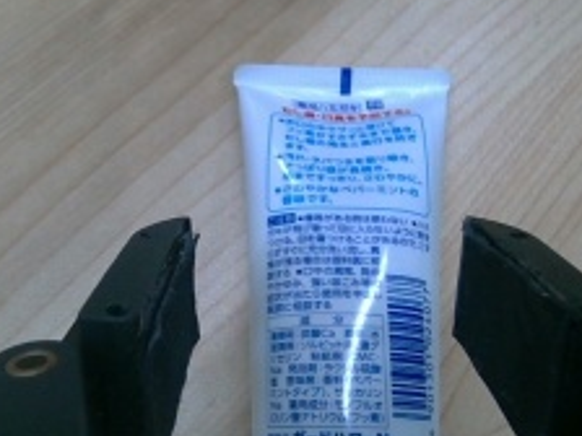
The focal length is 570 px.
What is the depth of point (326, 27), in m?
0.176
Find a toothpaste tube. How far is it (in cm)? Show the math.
Pixel: (346, 294)
Endpoints: (255, 302), (437, 302)
Span in pixels = 437 - 255 = 182 px
Physical span ≈ 4.3 cm
Depth = focal length * physical span / span in pixels = 570 * 4.3 / 182 = 13.5 cm
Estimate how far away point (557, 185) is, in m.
0.162
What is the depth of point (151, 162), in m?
0.167
